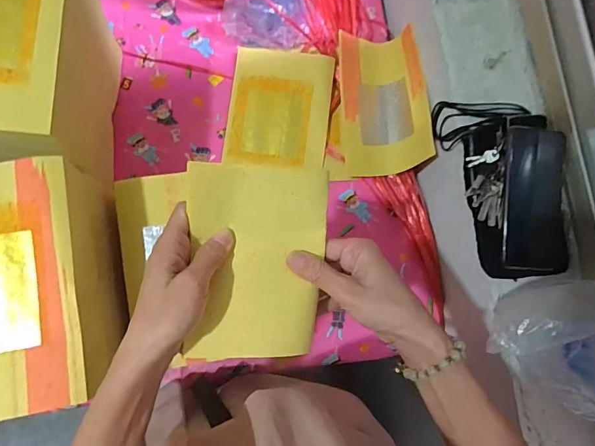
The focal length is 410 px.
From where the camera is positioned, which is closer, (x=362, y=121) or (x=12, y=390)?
(x=12, y=390)

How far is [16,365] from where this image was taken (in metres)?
0.356

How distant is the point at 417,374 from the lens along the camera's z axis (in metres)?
0.333

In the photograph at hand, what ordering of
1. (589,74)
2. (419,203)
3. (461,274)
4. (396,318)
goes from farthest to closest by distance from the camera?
(419,203) > (461,274) > (589,74) > (396,318)

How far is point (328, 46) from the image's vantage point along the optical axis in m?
0.686

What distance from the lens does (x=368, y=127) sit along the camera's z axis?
67.1 centimetres

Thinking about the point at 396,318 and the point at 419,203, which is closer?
the point at 396,318

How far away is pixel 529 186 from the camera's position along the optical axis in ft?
1.882

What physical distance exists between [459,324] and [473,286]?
94mm

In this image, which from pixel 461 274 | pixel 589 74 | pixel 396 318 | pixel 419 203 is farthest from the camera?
pixel 419 203

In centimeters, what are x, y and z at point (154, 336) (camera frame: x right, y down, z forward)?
(-10.1, 8.0, 28.7)

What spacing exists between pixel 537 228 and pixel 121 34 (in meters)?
0.693

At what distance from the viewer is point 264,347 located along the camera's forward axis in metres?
0.340

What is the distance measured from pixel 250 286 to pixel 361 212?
0.352 metres

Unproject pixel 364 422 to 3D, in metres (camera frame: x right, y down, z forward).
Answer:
(0.072, 0.217, 0.444)

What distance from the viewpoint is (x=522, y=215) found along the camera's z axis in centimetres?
58.7

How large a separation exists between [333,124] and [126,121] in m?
0.326

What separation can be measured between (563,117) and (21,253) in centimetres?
61.7

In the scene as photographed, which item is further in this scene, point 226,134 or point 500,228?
point 226,134

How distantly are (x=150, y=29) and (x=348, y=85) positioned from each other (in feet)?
1.103

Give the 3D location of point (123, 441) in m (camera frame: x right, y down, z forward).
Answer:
(-0.127, 0.160, 0.296)

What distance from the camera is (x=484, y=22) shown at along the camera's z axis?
0.587m

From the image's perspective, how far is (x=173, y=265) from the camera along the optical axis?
30.7 centimetres
